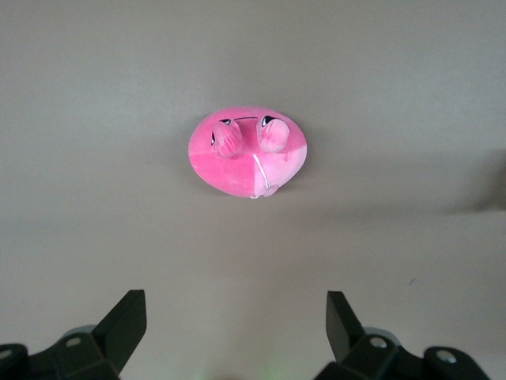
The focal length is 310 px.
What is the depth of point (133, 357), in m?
0.66
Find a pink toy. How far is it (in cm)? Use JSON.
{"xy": [247, 150], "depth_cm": 42.8}
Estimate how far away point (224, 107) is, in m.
0.56
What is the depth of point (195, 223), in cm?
60.1
